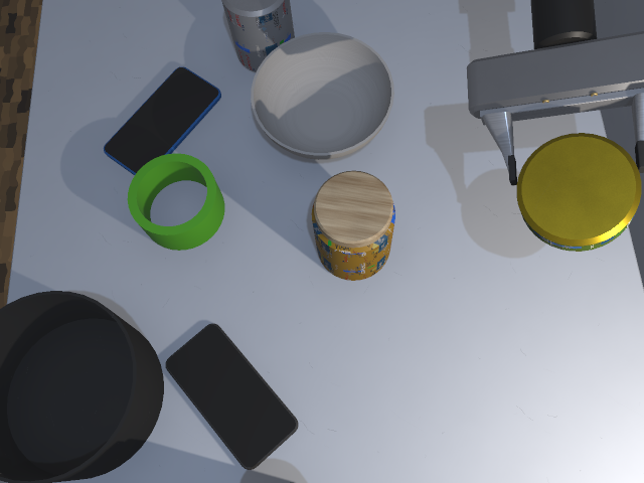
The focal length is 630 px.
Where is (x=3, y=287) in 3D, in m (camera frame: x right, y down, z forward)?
(-0.724, 0.104, 1.424)

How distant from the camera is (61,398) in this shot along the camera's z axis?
64.3 centimetres

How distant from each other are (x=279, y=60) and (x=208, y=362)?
35.1cm

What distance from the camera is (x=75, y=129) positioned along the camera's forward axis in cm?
75.7

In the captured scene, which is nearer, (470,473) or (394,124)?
(470,473)

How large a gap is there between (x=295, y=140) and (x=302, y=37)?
11.7 centimetres

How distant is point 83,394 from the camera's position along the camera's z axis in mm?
643

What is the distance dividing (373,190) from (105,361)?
0.332m

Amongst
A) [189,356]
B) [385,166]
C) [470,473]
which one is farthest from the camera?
[385,166]

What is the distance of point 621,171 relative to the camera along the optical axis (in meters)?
0.446

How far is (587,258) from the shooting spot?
0.671 meters

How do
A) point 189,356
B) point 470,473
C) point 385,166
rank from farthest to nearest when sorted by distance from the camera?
point 385,166, point 189,356, point 470,473

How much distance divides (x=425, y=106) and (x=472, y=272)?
21.0 cm

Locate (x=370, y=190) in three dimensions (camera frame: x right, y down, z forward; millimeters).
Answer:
(45, -47, 584)

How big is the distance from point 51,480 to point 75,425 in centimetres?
10.7

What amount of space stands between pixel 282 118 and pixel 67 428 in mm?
407

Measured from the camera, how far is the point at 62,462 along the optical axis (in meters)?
0.622

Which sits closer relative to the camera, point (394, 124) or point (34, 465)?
point (34, 465)

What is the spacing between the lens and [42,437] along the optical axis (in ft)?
2.070

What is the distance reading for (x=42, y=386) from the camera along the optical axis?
648 mm

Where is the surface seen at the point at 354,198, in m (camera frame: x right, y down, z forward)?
(0.030, -0.040, 0.582)

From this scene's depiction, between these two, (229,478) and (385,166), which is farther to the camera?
(385,166)

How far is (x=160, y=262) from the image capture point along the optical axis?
2.274ft
